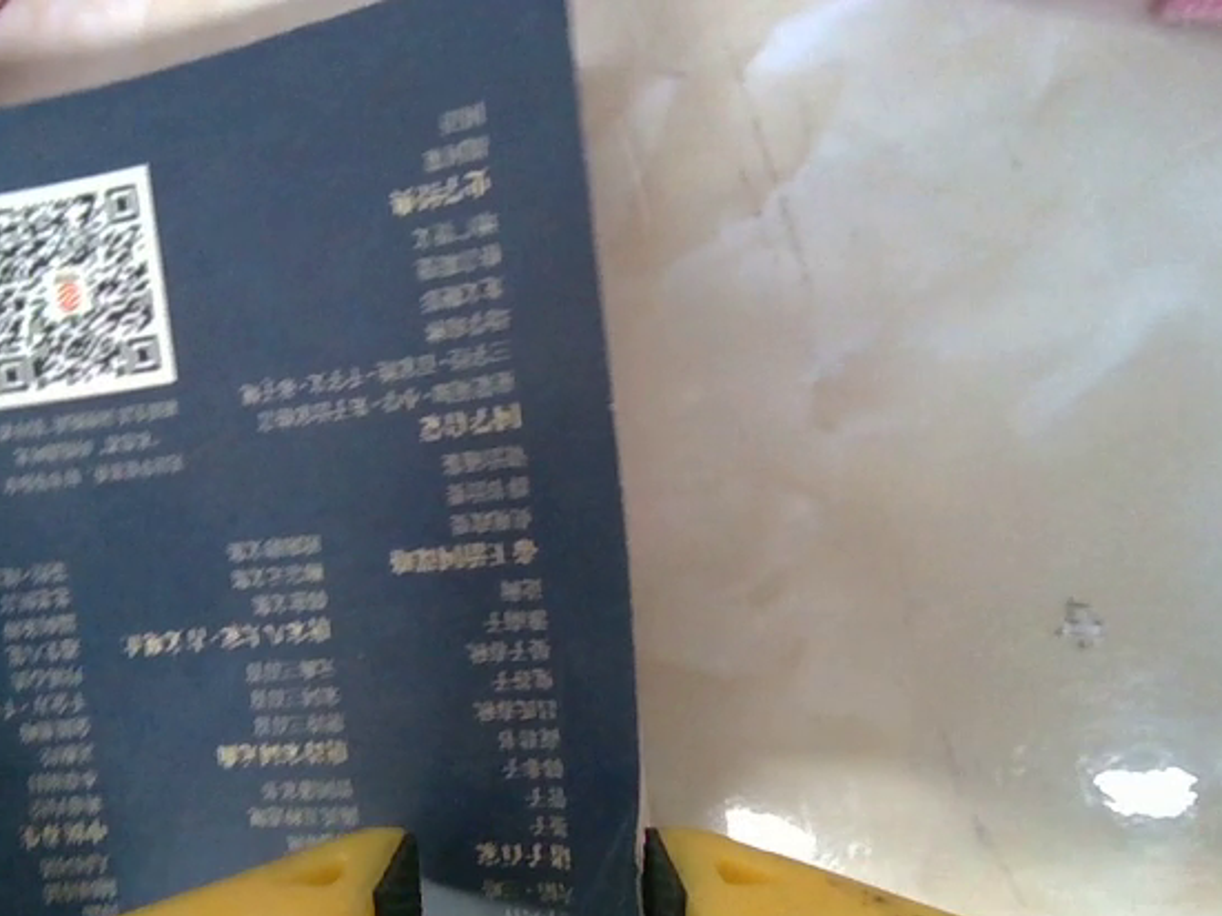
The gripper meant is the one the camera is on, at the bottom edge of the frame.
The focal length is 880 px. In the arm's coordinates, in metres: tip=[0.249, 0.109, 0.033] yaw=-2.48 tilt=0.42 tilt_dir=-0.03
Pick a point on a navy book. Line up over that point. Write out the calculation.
Navy book: pixel (216, 555)
Where the gripper would land: (547, 845)
Error right in the picture ≈ -0.039 m
Error up in the picture ≈ 0.031 m
Picture right, in the arm's axes = (cos(yaw), sin(yaw)) = (cos(-2.48), sin(-2.48)) = (-0.789, -0.614)
Picture up, in the arm's axes = (-sin(yaw), cos(yaw)) = (0.614, -0.789)
Move = error right · picture right + error up · picture up = -0.039 · (-0.789, -0.614) + 0.031 · (0.614, -0.789) = (0.050, -0.001) m
New position = tip + move = (0.249, 0.109) + (0.050, -0.001) = (0.299, 0.108) m
Distance to move = √(0.050² + (-0.001)²) = 0.050 m
Lined up before moving (within 0.02 m)? 0.050 ≥ 0.02, so no
